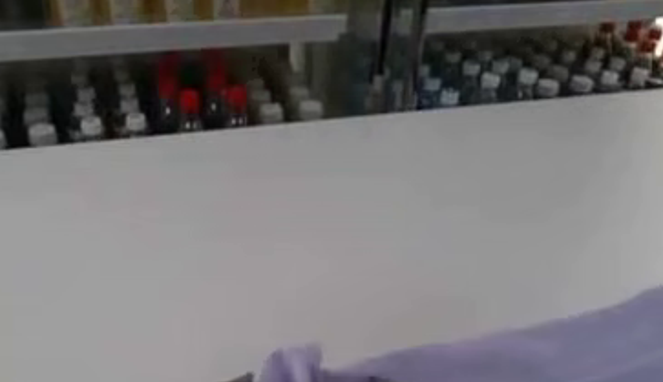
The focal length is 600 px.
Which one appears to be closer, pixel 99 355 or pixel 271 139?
pixel 99 355

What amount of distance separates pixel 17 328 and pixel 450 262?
205 millimetres

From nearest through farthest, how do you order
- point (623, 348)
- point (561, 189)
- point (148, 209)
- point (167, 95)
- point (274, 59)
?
1. point (623, 348)
2. point (148, 209)
3. point (561, 189)
4. point (167, 95)
5. point (274, 59)

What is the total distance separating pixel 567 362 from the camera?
0.254 m

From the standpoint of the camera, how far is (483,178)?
38.6 centimetres

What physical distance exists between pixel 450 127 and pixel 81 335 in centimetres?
29.9

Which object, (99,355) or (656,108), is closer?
(99,355)

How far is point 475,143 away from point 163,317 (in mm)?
258

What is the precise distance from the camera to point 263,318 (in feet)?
0.846

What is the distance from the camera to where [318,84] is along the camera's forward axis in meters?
1.150

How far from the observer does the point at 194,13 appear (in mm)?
894

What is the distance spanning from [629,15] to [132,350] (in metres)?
1.205

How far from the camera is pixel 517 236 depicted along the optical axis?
0.334m

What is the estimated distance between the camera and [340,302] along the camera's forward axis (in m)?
0.273

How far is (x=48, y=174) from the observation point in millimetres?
343

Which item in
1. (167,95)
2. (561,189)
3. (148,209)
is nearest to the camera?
(148,209)

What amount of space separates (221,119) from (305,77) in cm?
24.8

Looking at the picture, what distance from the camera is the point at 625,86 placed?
1295 millimetres

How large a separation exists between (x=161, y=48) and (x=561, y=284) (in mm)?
727

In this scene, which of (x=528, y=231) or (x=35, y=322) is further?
(x=528, y=231)

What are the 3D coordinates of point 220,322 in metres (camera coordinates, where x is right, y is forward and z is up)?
(-0.048, 0.253, -0.057)

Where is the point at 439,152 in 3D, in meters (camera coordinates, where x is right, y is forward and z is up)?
(0.070, 0.411, 0.024)

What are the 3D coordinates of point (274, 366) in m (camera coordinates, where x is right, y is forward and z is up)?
(-0.022, 0.231, -0.069)
